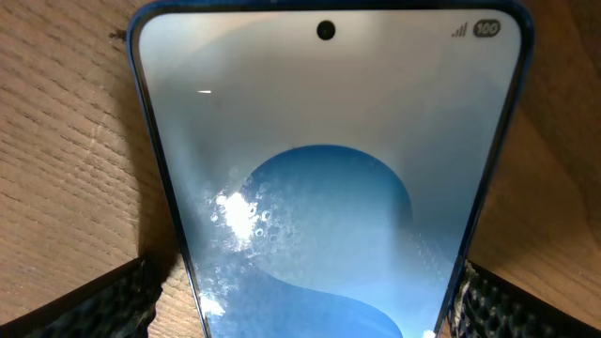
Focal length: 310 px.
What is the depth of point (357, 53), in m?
0.06
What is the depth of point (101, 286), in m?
0.07
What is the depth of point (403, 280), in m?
0.09
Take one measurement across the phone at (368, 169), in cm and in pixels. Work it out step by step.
Real size ≈ 8.3 cm
Edge pixels: (161, 169), (491, 169)
Apparent size = 491 - 161 = 330 px
